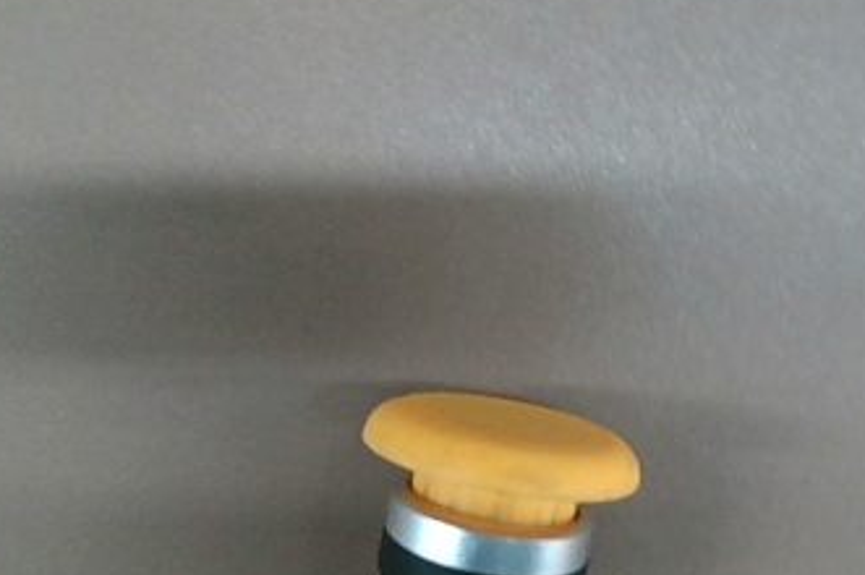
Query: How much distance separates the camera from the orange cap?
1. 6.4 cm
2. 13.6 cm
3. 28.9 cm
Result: 2
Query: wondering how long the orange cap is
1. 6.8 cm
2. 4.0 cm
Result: 2
